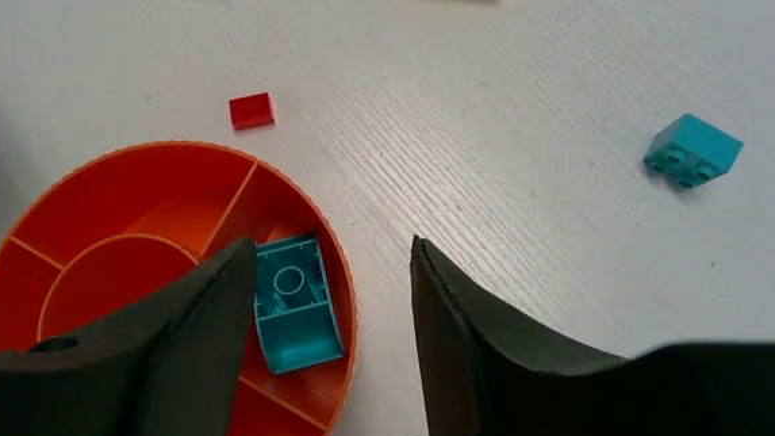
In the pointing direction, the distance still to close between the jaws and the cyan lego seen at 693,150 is 10.4 centimetres.
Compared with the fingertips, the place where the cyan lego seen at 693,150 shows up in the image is higher.
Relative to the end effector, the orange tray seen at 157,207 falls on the left.
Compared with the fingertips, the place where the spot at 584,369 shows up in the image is lower.
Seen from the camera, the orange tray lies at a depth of 25.2 centimetres.
